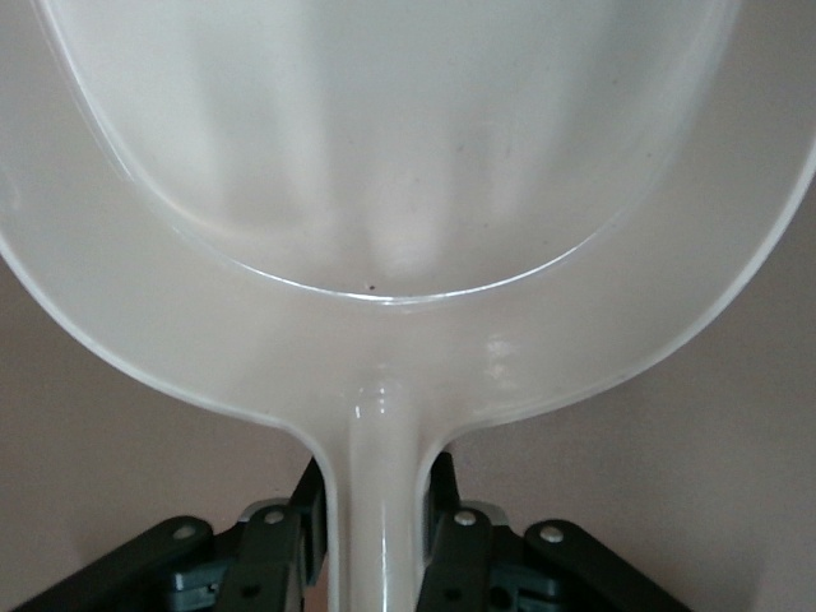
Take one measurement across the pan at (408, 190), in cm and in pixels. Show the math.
Actual span ≈ 17.3 cm
Edges: (42, 305), (726, 305)
Apparent span = 726 - 42 = 684 px
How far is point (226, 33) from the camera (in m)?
0.151
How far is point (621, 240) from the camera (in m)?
0.158
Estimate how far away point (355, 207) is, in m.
0.169
